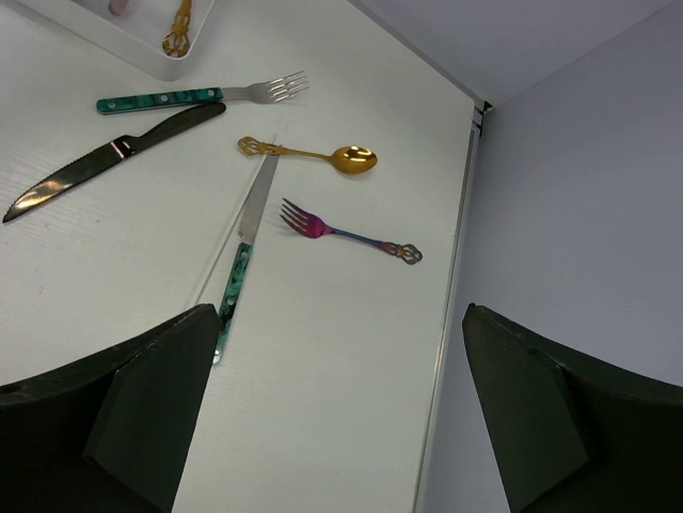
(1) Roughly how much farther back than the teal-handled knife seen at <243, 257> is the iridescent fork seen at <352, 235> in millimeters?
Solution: 75 mm
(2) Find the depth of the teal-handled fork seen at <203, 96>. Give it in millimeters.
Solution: 408 mm
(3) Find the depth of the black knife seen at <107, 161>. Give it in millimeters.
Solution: 355 mm
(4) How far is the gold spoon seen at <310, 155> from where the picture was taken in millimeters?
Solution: 468 mm
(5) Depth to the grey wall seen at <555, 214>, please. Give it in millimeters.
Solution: 505 mm
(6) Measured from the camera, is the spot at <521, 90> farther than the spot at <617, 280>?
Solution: yes
